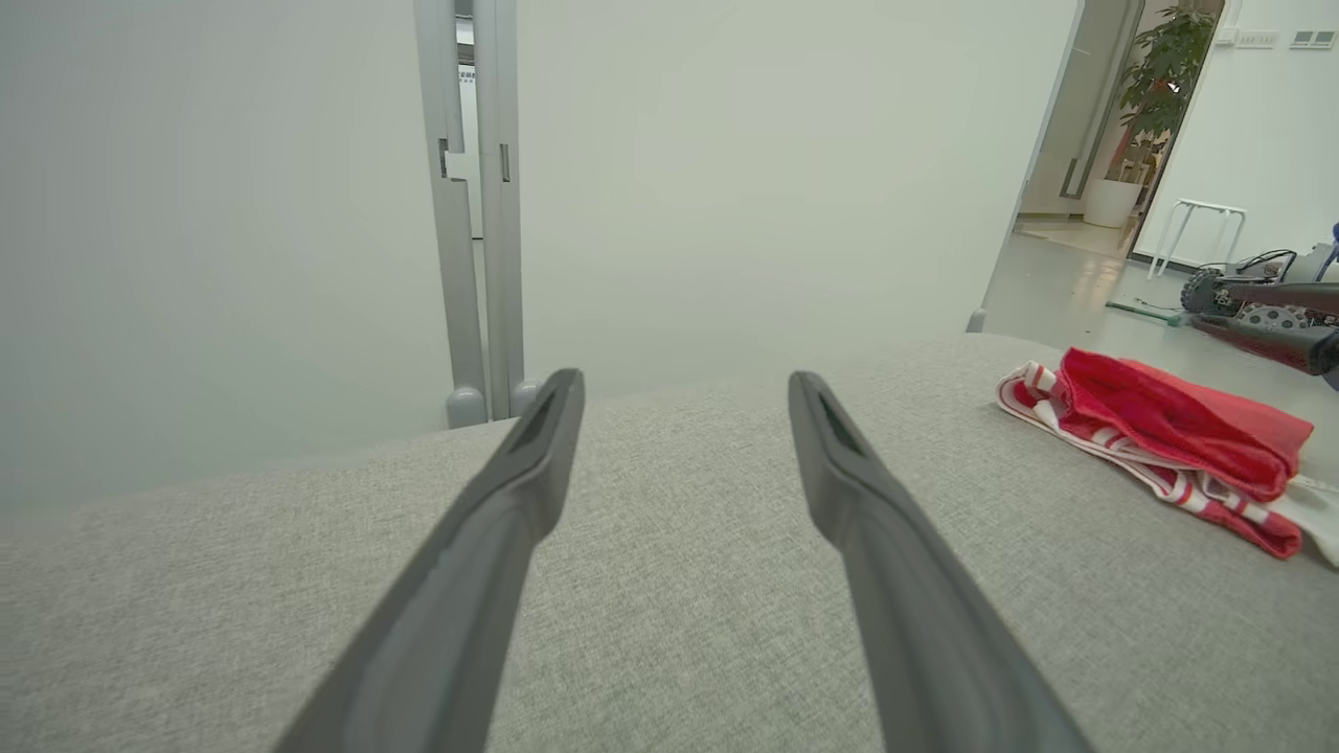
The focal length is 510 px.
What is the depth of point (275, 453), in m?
0.516
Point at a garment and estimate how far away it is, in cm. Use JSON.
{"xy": [1197, 440], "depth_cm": 27.5}
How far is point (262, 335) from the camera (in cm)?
46.9
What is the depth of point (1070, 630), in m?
0.186
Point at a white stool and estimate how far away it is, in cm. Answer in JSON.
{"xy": [1193, 205], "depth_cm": 292.8}
